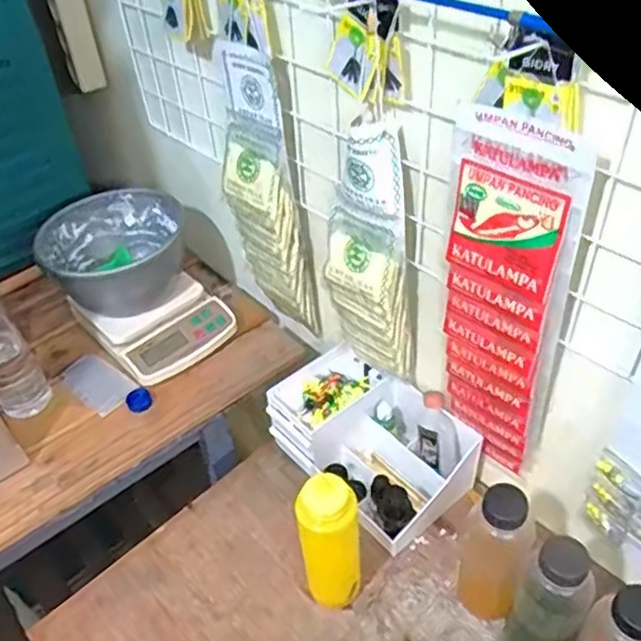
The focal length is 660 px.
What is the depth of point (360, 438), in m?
0.766
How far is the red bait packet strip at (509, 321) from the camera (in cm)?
62.5
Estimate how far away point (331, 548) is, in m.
0.655
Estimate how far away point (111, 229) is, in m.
0.858
